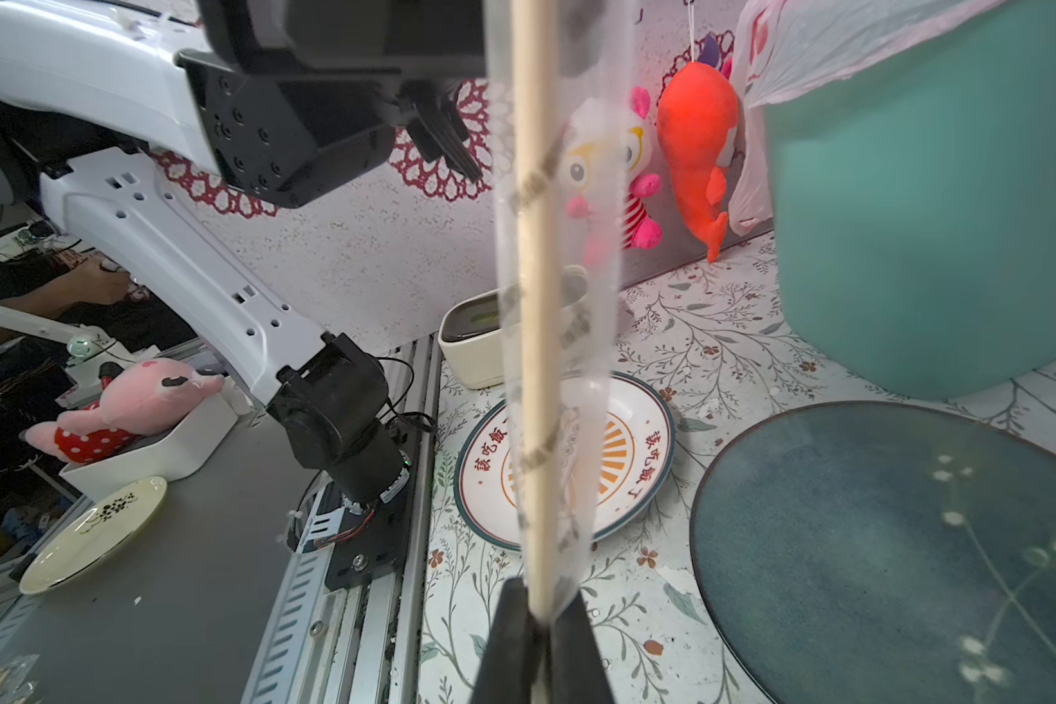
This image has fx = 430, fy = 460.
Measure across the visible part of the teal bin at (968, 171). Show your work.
Actual size ≈ 23.2 cm
Edge pixels: (964, 24), (964, 393)
Size in pixels = 393 − 24 = 369 px
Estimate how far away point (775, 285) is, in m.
0.517
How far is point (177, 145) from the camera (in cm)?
23.5
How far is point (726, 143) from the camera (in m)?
0.547
